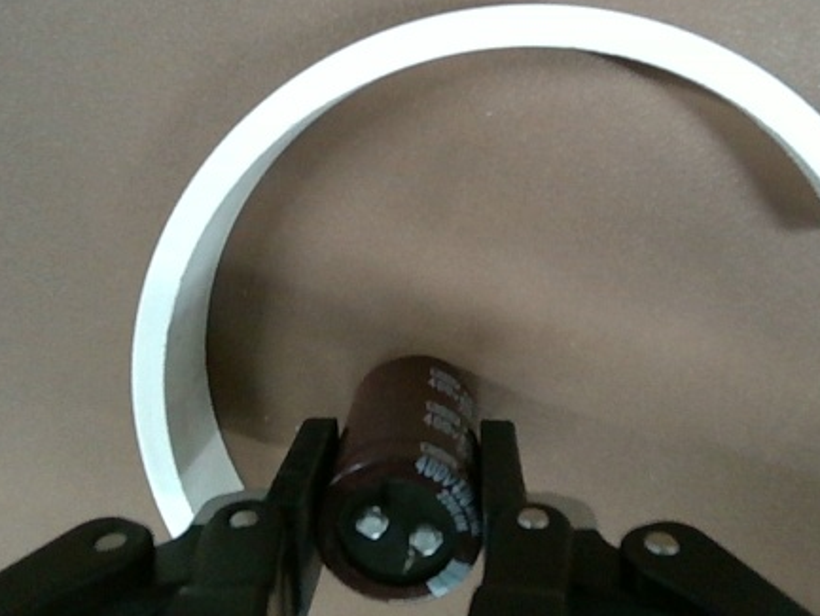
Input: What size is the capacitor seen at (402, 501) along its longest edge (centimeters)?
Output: 4.9
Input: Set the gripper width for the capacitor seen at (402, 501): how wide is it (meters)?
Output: 0.026
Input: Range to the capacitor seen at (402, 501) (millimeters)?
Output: 125
